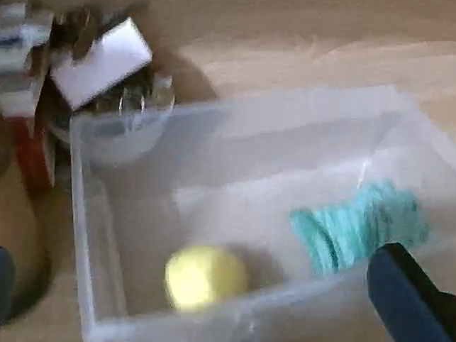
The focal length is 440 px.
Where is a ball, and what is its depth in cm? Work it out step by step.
Position in the image: (201, 276)
Edges: (166, 285), (245, 265)
Apparent size = √((245 - 166)² + (285 - 265)²) = 81 px
True size ≈ 4.6 cm
Distance = focal length · true size / apparent size = 440 · 4.6 / 81 = 25.0 cm
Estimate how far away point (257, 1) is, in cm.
39.4
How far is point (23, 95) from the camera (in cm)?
27.6
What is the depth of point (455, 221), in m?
0.263
